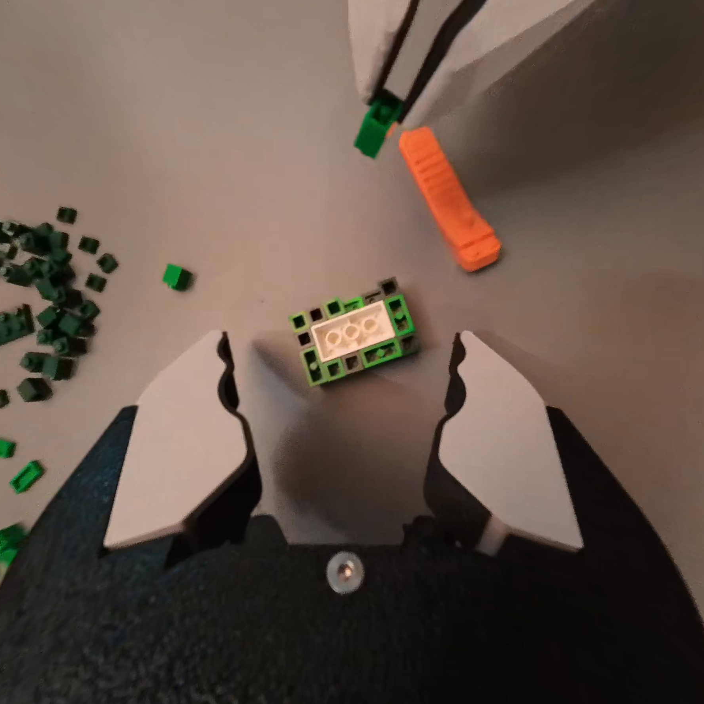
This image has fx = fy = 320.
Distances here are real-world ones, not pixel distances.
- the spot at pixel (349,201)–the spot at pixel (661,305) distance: 0.143 m.
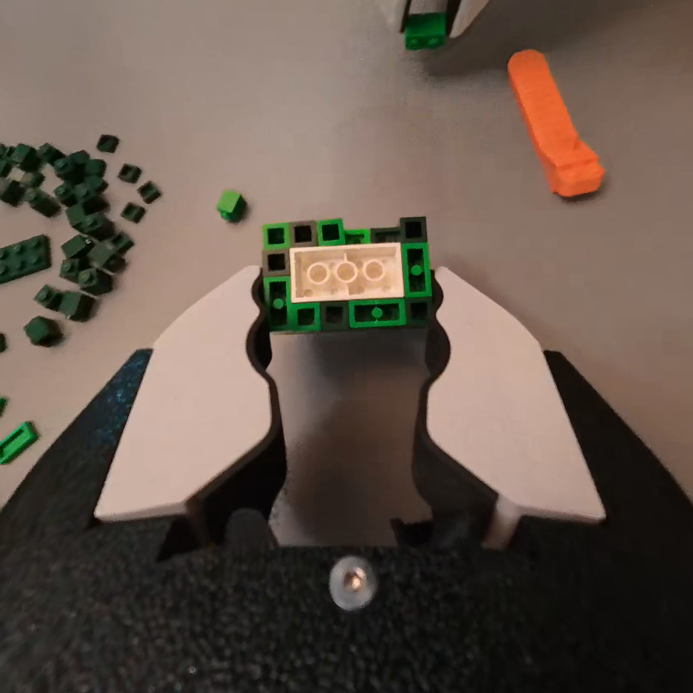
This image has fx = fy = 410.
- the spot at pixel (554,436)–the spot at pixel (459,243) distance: 0.104 m.
